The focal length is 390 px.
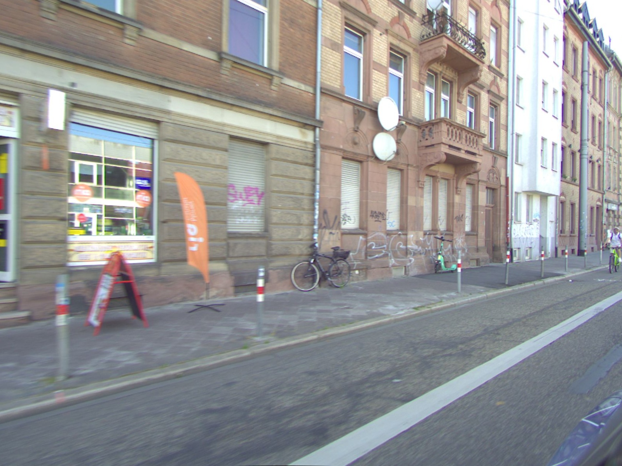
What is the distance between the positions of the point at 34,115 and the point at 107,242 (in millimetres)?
2198

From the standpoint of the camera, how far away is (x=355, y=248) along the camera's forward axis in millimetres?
10964

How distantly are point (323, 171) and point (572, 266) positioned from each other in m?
13.1

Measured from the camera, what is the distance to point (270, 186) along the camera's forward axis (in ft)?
28.7

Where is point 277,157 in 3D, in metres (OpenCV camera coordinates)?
(-0.78, -1.68, 8.81)

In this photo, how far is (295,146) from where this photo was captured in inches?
364

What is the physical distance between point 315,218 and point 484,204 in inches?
400

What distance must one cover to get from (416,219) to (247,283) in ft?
22.8

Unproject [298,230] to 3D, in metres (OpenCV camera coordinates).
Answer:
(-0.31, -0.05, 9.30)

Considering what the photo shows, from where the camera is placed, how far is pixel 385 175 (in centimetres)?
1183

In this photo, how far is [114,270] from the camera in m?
6.38

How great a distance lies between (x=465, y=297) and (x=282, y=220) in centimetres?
446

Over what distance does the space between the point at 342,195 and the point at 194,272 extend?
5.03 metres

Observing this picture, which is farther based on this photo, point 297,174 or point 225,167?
point 297,174

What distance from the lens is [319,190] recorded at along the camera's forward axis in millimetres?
9833

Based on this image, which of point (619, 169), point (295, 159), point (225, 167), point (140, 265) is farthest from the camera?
point (619, 169)

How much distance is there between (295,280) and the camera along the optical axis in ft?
29.4

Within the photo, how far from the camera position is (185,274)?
723 centimetres

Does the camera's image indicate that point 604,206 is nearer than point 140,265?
No

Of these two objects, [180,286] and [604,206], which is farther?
[604,206]

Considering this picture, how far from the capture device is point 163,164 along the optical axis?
695 centimetres

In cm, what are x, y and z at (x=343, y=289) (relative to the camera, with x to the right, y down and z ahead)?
(78, 131, 946)

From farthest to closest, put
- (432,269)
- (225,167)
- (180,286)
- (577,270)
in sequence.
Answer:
(577,270), (432,269), (225,167), (180,286)
